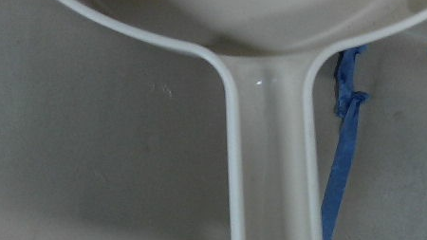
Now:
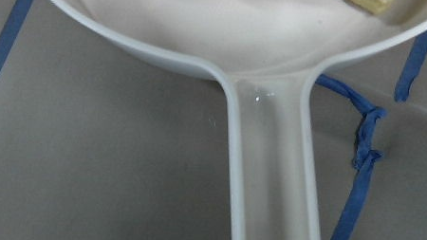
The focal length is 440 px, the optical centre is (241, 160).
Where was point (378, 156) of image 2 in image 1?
[362, 98]
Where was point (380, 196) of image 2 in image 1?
[370, 143]
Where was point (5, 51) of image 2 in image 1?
out of view
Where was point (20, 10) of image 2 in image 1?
out of view
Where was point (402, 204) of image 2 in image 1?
[396, 146]
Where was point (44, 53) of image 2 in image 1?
out of view
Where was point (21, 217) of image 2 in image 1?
out of view
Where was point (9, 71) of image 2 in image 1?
out of view
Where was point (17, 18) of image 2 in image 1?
out of view
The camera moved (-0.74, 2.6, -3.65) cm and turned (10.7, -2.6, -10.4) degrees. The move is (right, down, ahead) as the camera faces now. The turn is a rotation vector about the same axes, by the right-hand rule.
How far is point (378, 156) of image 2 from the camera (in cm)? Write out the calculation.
In image 1: (362, 98)
Lens distortion: small
Corrected for the turn = (362, 98) rotated by (-10.7, 2.6, 10.4) degrees = (385, 205)
Shift in y = 205 − 156 = 49 px
Pixels from centre = 205 − 160 = 45 px
Depth = (focal length × move down − pixels from centre × move ahead) / shift = (440 × 2.6 − 45 × (-3.65)) / 49 = (1144 − (-164.25)) / 49 = 1308.25 / 49 = 26.7 cm
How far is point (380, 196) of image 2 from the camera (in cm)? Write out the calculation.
In image 1: (370, 143)
Lens distortion: small
Corrected for the turn = (370, 143) rotated by (-10.7, 2.6, 10.4) degrees = (388, 252)
Shift in y = 252 − 196 = 56 px
Pixels from centre = 252 − 160 = 92 px
Depth = (focal length × move down − pixels from centre × move ahead) / shift = (440 × 2.6 − 92 × (-3.65)) / 56 = (1144 − (-335.8)) / 56 = 1479.8 / 56 = 26.4 cm
